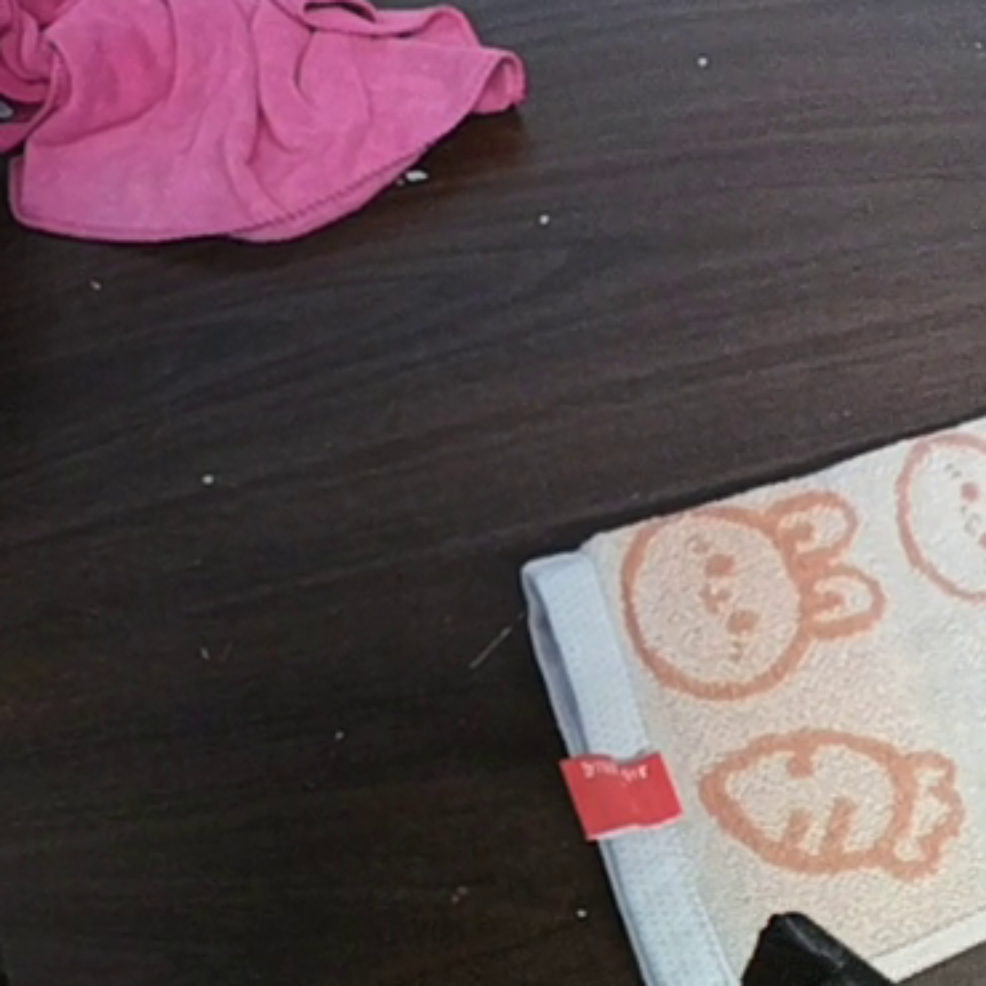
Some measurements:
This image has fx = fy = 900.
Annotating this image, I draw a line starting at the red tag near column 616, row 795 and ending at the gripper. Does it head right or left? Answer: left
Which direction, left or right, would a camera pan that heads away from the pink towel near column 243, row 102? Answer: right
